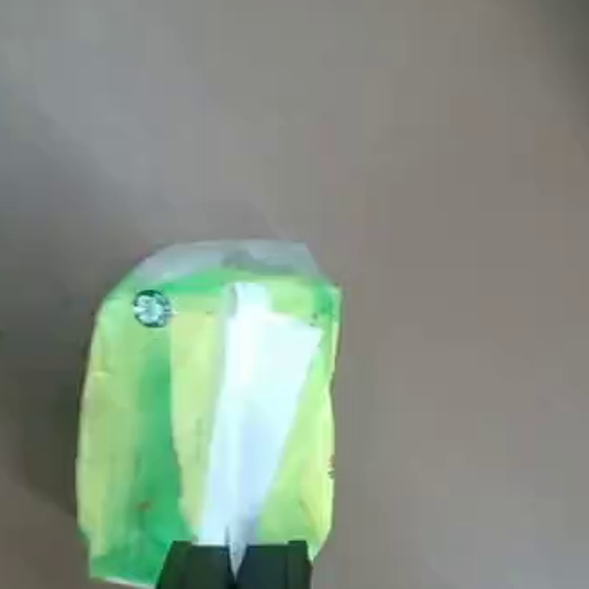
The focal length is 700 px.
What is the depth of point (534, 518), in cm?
38.6
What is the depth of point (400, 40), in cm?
31.2
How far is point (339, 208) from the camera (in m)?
0.321
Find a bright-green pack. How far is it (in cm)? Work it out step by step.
Pixel: (163, 430)
Endpoints: (83, 408), (332, 418)
Apparent size = sqrt((332 - 83)**2 + (418 - 408)**2) = 249 px
True size ~ 10.3 cm
Depth = focal length * true size / apparent size = 700 * 10.3 / 249 = 29.0 cm
